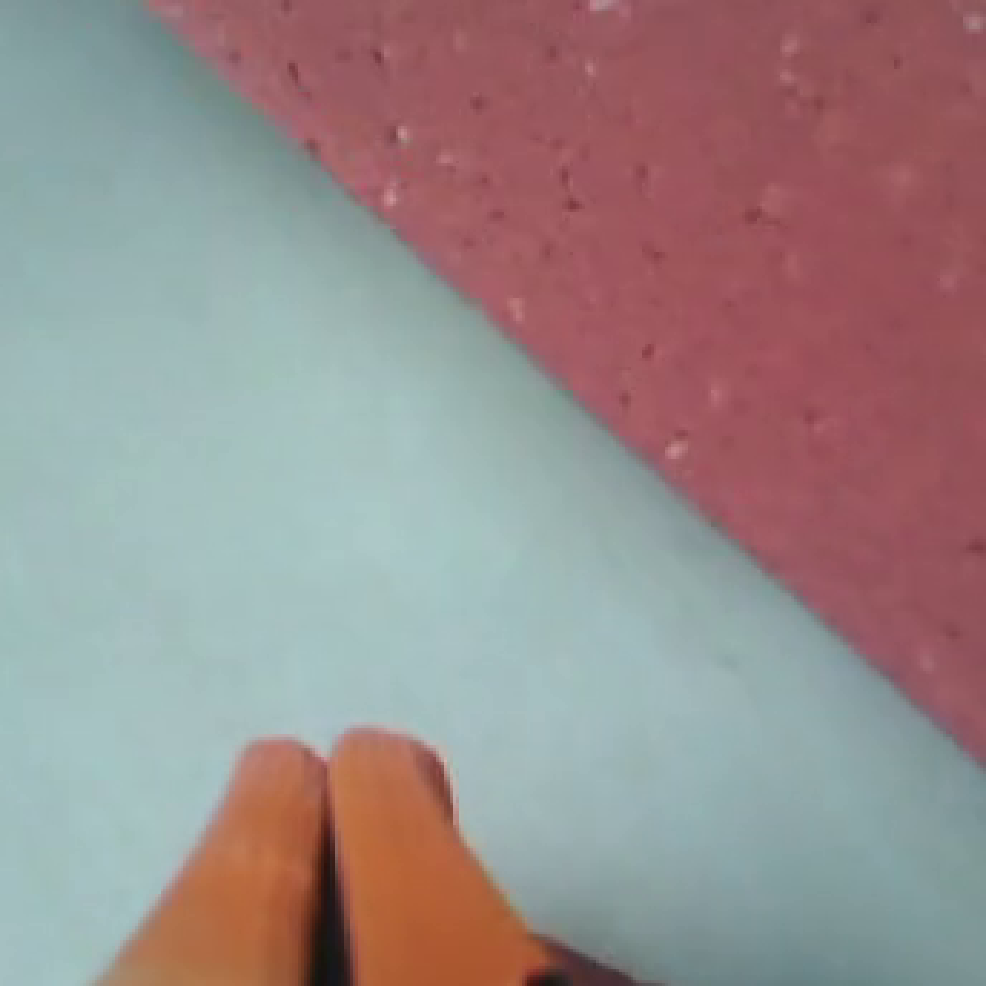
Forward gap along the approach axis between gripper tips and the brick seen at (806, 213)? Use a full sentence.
The axial distance from the jaws to the brick seen at (806, 213) is 3.1 centimeters.
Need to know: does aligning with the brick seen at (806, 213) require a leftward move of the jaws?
no
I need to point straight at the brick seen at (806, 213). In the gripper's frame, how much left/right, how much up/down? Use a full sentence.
The in-plane displacement from the gripper axis to the brick seen at (806, 213) amounts to 4.5 centimeters right and 4.8 centimeters up.
